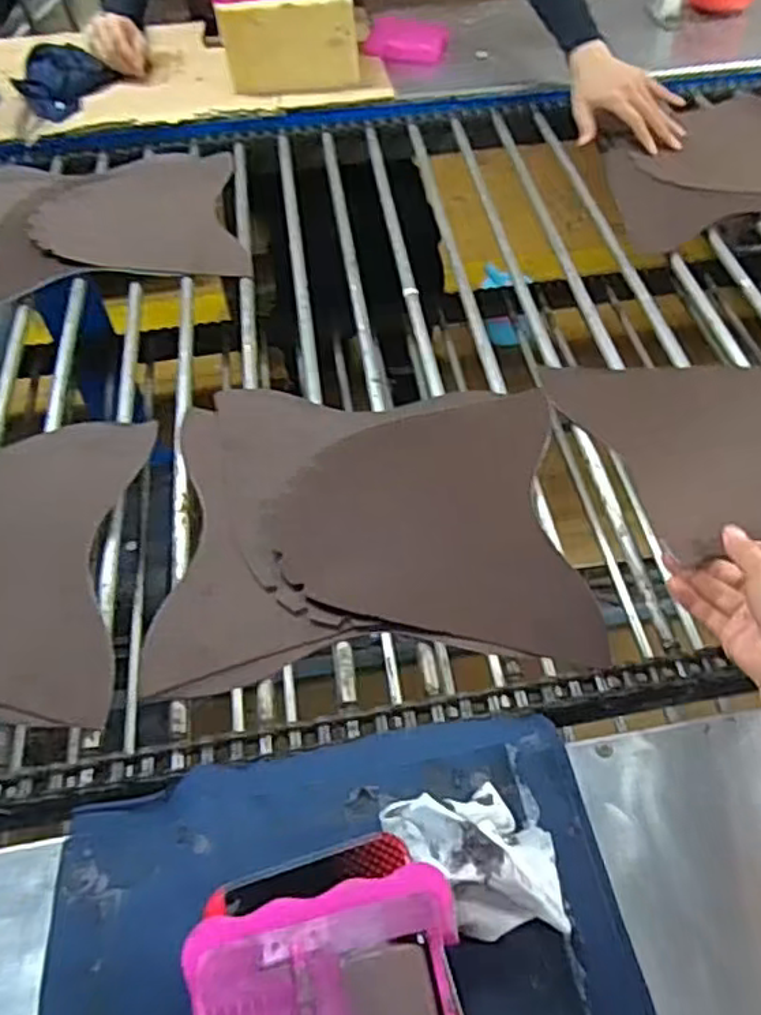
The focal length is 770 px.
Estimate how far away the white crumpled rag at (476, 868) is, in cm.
42.0
